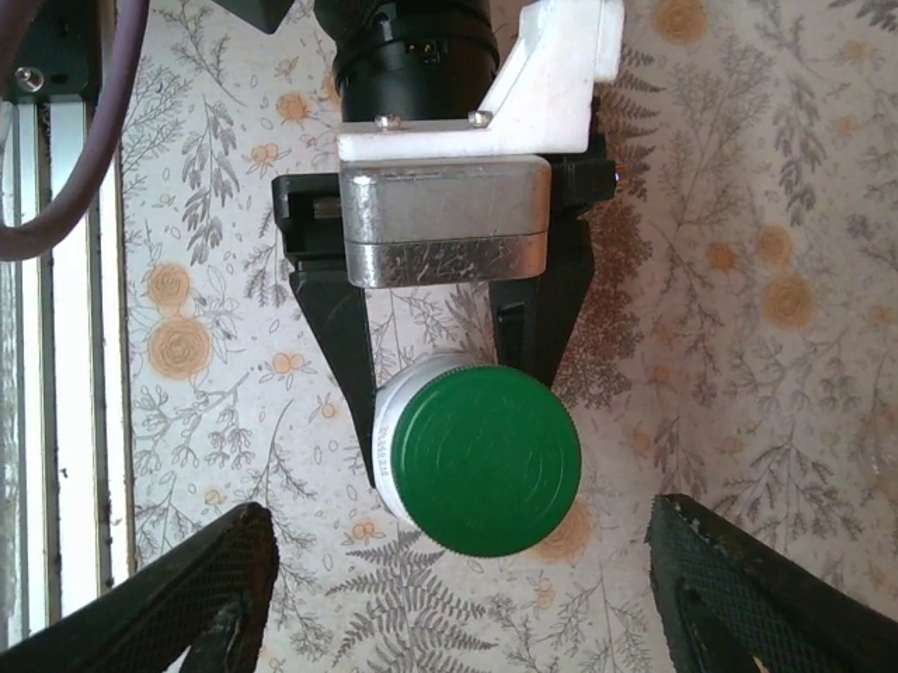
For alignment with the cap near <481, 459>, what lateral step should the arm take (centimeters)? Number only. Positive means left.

-0.4

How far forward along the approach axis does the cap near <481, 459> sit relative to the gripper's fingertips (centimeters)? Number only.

1.7

